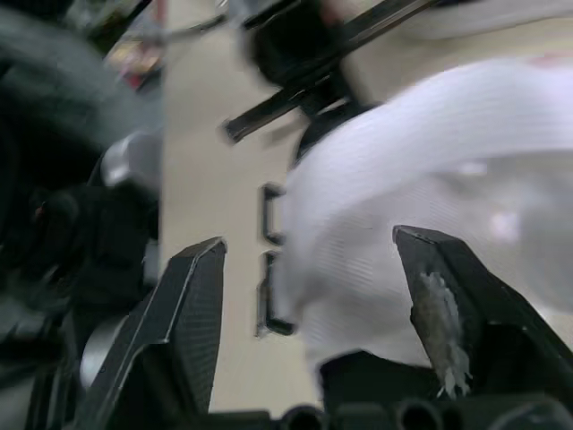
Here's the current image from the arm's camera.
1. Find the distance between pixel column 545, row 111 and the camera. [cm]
9.6cm
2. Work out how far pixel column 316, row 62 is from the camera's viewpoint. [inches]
6.2in
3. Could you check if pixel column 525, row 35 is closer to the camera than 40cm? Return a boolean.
True
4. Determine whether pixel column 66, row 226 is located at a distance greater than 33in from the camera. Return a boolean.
False
